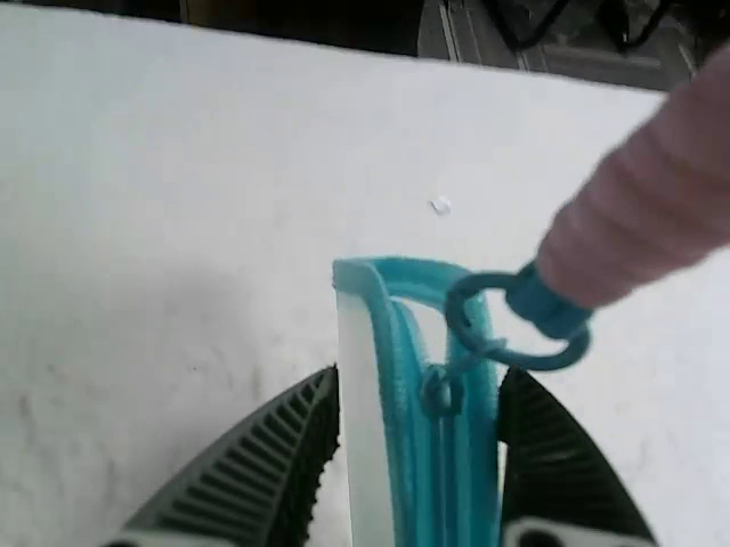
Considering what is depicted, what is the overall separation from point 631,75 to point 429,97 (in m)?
1.45

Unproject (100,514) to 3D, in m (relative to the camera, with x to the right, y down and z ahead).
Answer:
(-0.115, 0.113, 0.238)

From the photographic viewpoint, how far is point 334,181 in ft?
1.03

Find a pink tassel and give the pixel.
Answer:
(639,218)

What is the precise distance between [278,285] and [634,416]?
22.5 centimetres

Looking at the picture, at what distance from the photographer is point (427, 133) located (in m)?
0.34

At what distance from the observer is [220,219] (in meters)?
0.29

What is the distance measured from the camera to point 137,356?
0.26 metres

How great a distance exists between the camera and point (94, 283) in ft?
0.87

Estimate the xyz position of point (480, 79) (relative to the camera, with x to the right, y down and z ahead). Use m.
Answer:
(0.089, -0.130, 0.360)

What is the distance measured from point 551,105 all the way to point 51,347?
13.53 inches

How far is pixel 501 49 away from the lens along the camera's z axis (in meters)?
1.42

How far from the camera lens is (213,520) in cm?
8.1

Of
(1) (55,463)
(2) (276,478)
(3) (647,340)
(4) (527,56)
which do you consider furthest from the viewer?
(4) (527,56)

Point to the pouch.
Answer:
(400,386)

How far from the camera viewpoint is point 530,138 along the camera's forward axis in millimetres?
355

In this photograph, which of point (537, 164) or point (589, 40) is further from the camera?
point (589, 40)

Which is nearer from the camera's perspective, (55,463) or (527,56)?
(55,463)

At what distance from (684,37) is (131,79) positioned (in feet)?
6.08
